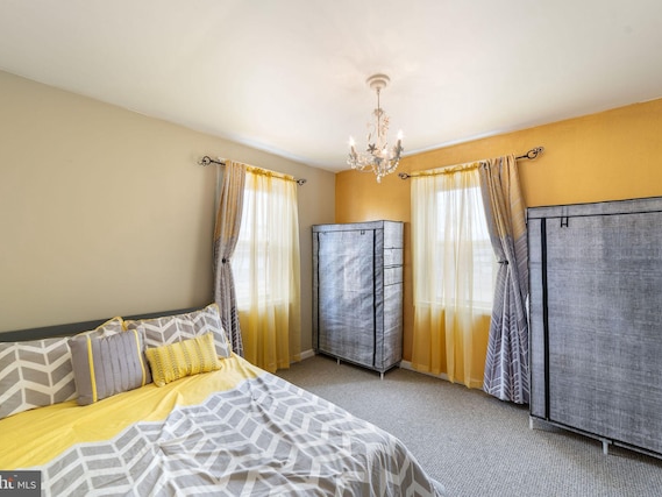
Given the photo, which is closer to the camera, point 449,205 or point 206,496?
point 206,496

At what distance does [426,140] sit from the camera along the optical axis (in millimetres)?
3119

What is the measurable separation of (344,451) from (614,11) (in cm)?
243

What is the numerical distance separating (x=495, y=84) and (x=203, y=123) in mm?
2442

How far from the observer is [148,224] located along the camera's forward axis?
8.43 ft

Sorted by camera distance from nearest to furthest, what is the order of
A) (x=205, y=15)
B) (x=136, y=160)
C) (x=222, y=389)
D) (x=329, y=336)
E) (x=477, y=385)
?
(x=205, y=15) < (x=222, y=389) < (x=136, y=160) < (x=477, y=385) < (x=329, y=336)

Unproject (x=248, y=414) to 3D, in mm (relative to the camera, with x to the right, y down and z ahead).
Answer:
(-456, 921, 1630)

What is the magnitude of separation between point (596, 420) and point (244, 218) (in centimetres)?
341

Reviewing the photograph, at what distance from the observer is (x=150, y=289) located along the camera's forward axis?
8.47 feet

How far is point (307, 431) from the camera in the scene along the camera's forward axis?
4.76ft

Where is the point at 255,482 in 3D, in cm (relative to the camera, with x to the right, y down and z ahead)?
(-30, 92, 115)

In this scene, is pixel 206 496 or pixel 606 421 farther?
pixel 606 421

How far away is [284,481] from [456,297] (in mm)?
2483

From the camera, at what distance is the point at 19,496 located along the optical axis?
1.12 meters

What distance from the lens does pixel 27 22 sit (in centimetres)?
152

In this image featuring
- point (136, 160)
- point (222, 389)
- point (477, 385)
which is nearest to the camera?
point (222, 389)

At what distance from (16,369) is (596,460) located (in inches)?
145

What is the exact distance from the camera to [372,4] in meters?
1.37

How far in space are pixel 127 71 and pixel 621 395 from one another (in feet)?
13.0

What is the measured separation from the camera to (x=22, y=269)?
1998 mm

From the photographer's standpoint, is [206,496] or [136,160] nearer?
[206,496]

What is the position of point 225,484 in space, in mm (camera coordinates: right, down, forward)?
(-412, 920, 1147)

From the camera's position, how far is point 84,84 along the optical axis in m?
2.09
